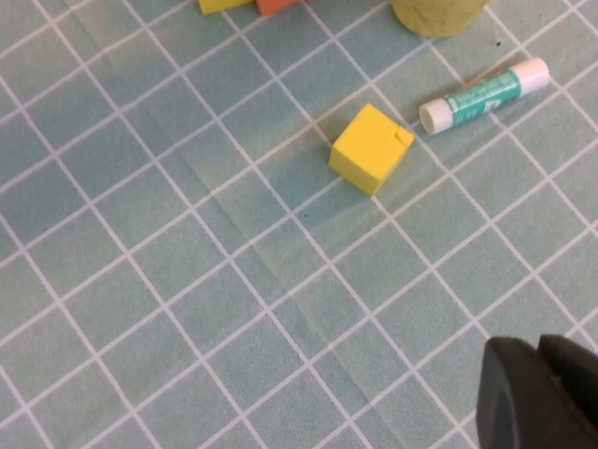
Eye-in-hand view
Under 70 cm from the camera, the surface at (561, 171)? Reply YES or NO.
YES

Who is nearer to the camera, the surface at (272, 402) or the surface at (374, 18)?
surface at (272, 402)

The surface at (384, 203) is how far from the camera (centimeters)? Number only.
38.1

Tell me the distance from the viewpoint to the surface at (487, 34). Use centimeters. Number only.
41.0

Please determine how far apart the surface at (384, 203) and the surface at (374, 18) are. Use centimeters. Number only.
12.8

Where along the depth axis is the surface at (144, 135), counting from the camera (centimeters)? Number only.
38.8

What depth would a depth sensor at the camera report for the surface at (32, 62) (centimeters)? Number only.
39.8

